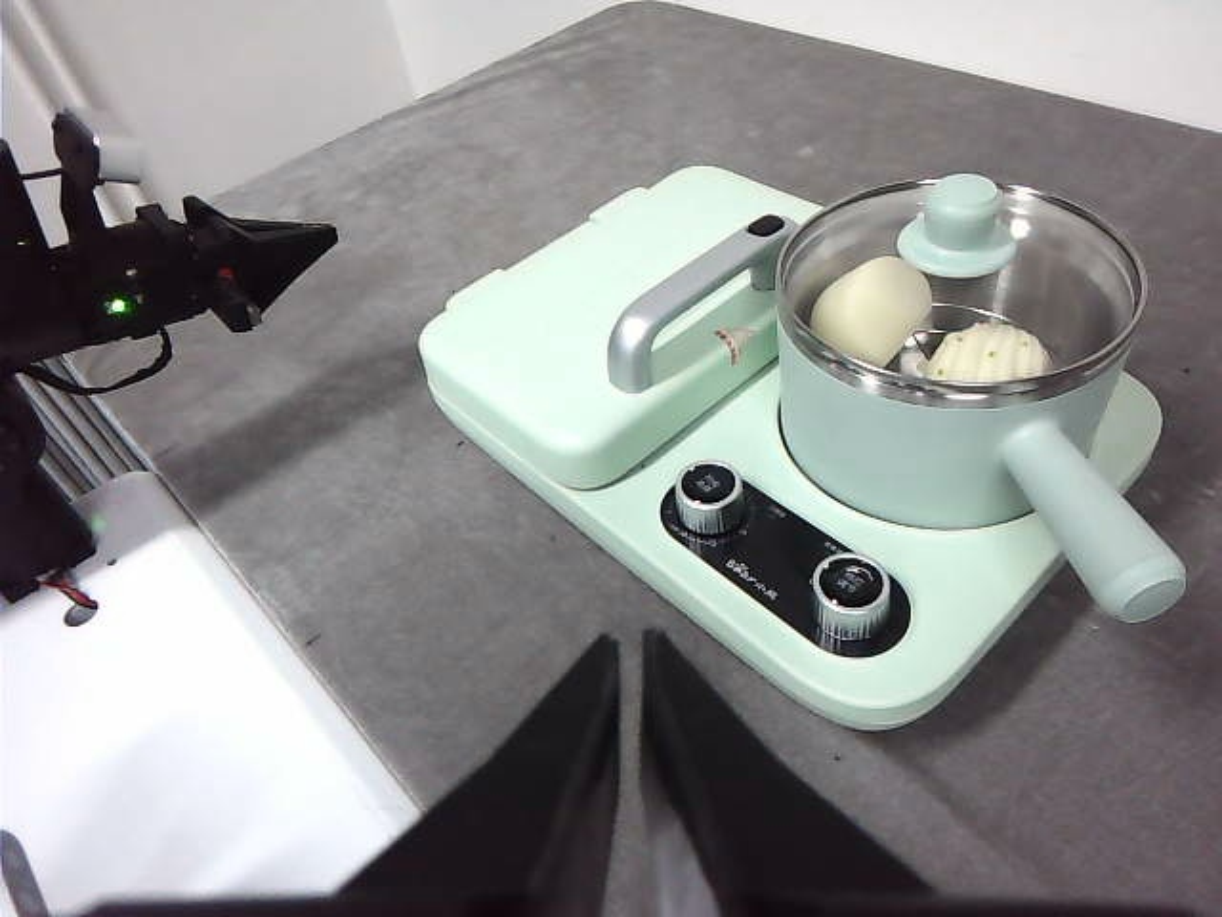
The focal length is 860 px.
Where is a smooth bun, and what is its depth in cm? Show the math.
Location: (869, 308)
Edge pixels: (838, 279), (906, 337)
Apparent size = sqrt((906 - 838)^2 + (337 - 279)^2) = 89 px
True size: about 4.3 cm
Distance = focal length * true size / apparent size = 860 * 4.3 / 89 = 41.6 cm
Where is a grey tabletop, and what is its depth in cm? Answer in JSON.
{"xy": [480, 575], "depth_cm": 49.0}
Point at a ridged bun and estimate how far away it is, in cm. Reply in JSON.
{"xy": [988, 352], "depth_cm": 38.2}
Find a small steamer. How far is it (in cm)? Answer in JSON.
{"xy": [955, 409], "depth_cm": 35.3}
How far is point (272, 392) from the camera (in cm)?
63.0
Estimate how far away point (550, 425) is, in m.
0.443
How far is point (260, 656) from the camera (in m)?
0.471
